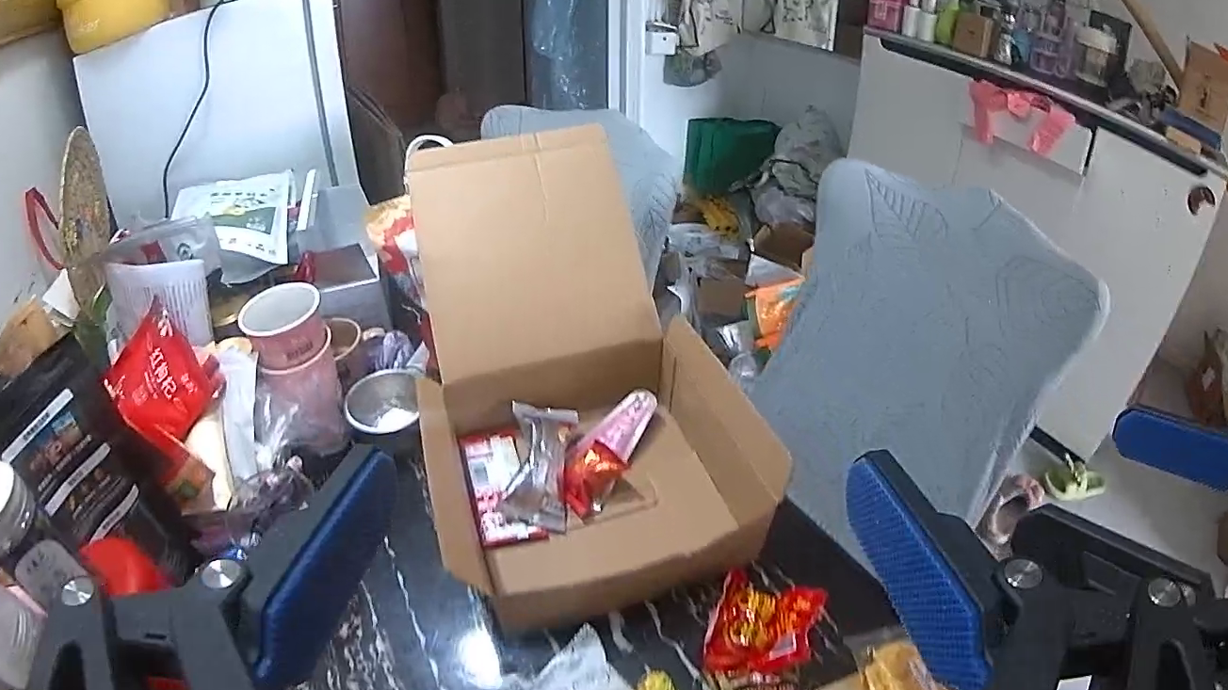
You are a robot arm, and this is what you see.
**Question:** Could you tell me the width of the cardboard box at pixel (537,293)?
a: 84.9 in
b: 10.6 in
c: 42.4 in
d: 21.1 in
**Answer:** b: 10.6 in

**Question:** Guess how far the cardboard box at pixel (537,293) is from the lens.
a: 61.4 in
b: 37.2 in
c: 22.6 in
d: 101.2 in
**Answer:** c: 22.6 in

